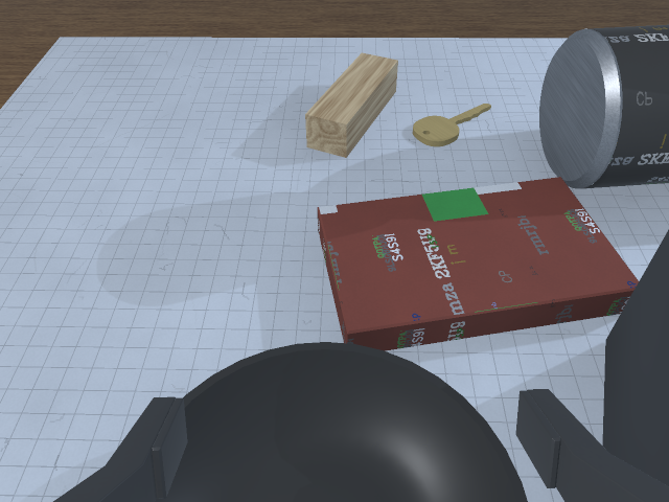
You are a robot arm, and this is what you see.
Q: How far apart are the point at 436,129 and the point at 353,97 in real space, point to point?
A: 51 mm
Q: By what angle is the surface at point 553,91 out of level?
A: 90 deg
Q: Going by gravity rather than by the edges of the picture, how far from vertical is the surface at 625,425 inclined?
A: 0 deg
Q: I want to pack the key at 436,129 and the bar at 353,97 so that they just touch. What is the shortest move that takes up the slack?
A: 24 mm
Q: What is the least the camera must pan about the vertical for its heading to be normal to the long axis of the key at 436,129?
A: 36 deg
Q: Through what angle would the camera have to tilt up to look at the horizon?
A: 45 deg
